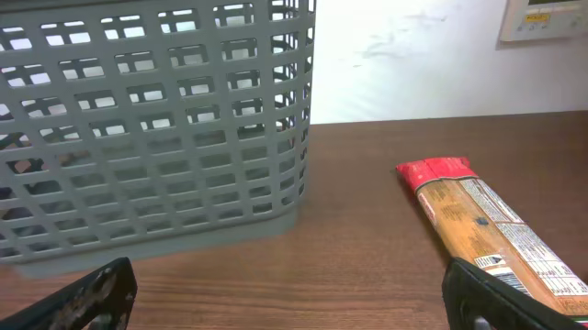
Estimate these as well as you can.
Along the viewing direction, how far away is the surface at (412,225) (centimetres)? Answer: 34.8 centimetres
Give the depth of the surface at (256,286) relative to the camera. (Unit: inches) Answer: 11.5 inches
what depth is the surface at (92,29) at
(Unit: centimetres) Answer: 18.9 centimetres
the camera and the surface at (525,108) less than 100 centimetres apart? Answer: yes
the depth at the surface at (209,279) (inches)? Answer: 12.0 inches
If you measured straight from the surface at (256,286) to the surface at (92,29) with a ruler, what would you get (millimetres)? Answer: 250 millimetres
